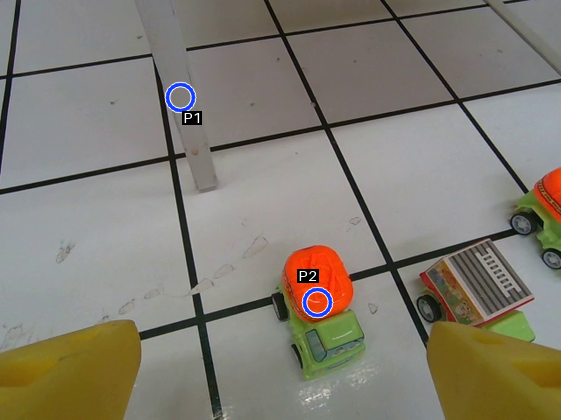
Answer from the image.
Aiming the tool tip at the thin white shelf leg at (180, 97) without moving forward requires 0.042m to the left and 0.052m up.
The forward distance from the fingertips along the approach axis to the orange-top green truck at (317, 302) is 0.038m.
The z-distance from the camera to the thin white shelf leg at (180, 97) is 0.140m.
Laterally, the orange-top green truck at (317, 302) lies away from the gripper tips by 0.014m to the right.
